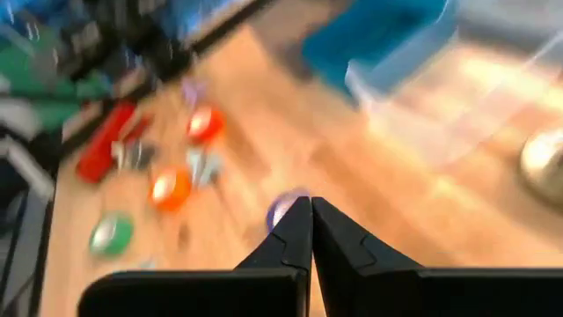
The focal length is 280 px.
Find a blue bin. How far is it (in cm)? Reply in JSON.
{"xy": [388, 34], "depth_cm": 44.7}
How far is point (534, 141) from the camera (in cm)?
27.0
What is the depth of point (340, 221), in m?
0.081
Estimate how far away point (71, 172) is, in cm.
63.6
